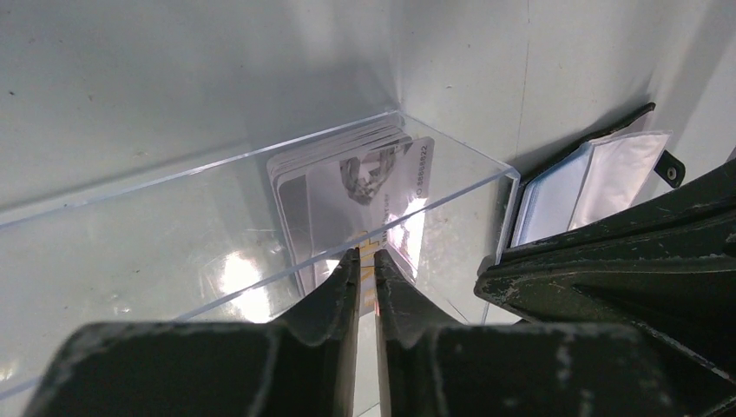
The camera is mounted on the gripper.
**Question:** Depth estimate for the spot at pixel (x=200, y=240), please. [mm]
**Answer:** 141 mm

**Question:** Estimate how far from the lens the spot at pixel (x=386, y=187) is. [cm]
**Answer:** 15.2 cm

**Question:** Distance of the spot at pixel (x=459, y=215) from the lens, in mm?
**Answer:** 226 mm

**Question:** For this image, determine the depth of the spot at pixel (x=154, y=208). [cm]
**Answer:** 12.6 cm

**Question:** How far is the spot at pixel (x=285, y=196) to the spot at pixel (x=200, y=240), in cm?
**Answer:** 3.5 cm

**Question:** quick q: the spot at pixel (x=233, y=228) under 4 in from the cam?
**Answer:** No

